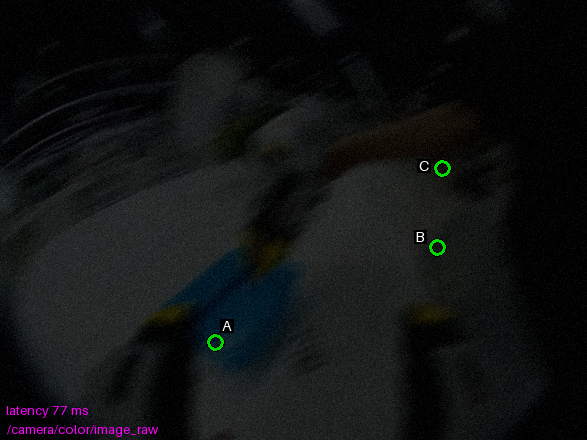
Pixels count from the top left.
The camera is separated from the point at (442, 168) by 425.5 cm.
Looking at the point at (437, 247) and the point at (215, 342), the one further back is the point at (437, 247).
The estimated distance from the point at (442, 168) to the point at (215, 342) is 609.4 cm.
